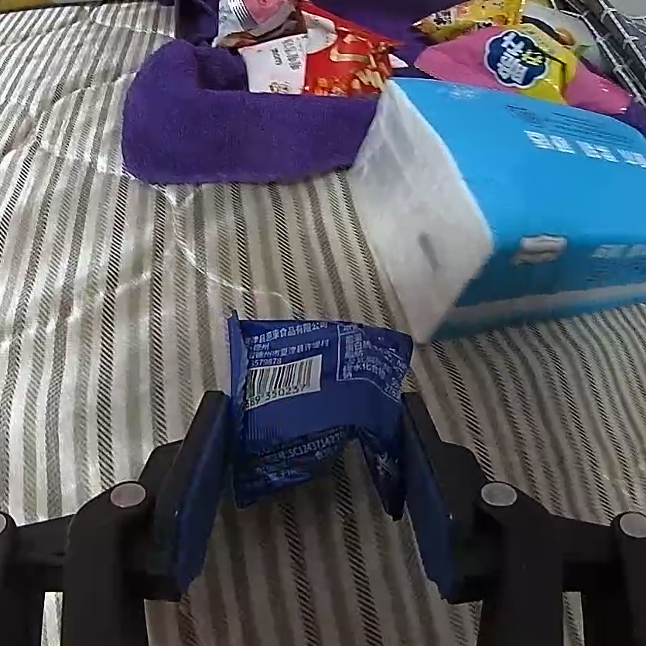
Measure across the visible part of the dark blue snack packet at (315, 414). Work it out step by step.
Physical size: about 3.9 cm
Opposite edges: (311, 478), (321, 322)
Size in pixels = sqrt((321 - 311)^2 + (478 - 322)^2) = 156 px
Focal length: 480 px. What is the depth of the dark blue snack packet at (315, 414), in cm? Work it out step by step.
Distance = focal length * physical size / size in pixels = 480 * 3.9 / 156 = 12.0 cm
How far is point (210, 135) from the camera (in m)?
0.17
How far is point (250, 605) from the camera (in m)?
0.10
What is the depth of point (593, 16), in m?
0.40
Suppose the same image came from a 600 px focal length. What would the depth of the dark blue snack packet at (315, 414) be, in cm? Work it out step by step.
Distance = focal length * physical size / size in pixels = 600 * 3.9 / 156 = 15.0 cm
